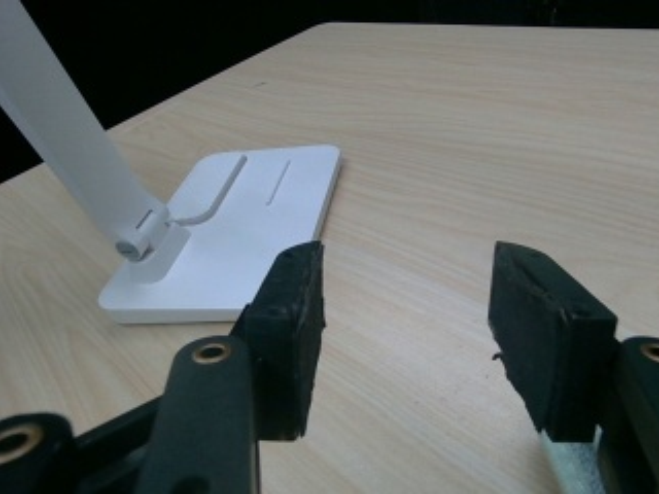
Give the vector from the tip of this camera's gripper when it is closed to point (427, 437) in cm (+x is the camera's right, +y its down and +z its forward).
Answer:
(2.0, 6.9, 6.2)

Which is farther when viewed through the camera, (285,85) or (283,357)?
(285,85)

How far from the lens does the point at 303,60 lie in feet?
1.910

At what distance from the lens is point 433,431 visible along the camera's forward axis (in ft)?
0.573

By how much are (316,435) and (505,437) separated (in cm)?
7.6

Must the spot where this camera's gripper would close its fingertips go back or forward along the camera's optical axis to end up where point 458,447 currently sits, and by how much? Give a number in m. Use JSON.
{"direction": "forward", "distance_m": 0.056}

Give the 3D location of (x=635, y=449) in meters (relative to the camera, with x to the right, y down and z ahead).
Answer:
(0.044, 0.030, 0.061)

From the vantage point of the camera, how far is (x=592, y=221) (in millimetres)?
237

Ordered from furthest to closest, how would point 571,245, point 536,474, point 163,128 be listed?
1. point 163,128
2. point 571,245
3. point 536,474

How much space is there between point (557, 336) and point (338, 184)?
272mm

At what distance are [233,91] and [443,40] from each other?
26.0cm

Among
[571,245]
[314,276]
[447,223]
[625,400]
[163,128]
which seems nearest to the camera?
[625,400]

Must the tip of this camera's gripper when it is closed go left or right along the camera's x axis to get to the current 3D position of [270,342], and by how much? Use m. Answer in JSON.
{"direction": "left", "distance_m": 0.028}

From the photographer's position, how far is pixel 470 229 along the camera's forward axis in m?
0.257

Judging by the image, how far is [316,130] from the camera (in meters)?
0.411

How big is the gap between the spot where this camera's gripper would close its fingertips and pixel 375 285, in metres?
0.134

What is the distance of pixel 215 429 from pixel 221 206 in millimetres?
271

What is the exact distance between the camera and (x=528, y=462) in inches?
6.15

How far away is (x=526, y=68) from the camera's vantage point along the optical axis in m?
0.405

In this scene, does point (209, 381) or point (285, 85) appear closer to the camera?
point (209, 381)

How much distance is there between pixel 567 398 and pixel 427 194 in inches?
9.26

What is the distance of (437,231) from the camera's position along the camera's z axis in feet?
0.865

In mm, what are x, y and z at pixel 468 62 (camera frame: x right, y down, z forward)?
(143, -190, 449)

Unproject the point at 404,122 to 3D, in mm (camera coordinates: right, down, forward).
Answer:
(65, -108, 382)

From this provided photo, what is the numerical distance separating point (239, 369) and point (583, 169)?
0.916ft

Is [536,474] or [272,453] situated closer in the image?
[536,474]

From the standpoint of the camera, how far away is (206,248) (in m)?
0.282
